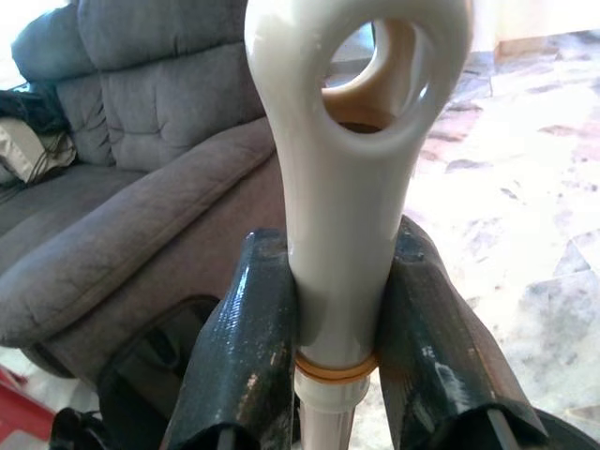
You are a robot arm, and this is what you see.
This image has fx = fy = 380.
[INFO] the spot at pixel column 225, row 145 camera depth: 85.5cm.
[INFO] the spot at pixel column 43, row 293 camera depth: 59.1cm.
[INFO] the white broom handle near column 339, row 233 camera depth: 6.4cm.
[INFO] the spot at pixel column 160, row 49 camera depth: 95.0cm.
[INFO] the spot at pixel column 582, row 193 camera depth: 118.6cm.
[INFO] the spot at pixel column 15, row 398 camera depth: 96.4cm.
